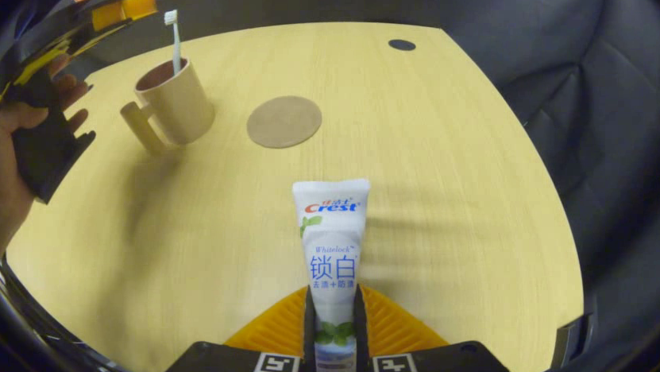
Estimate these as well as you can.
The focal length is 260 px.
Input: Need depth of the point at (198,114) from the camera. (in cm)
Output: 29.1
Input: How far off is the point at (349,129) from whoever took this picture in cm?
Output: 30.5
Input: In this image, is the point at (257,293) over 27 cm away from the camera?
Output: no
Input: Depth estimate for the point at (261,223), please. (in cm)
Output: 24.2
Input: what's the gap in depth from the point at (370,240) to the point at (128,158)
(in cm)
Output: 6.3
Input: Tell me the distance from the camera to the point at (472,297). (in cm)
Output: 18.8
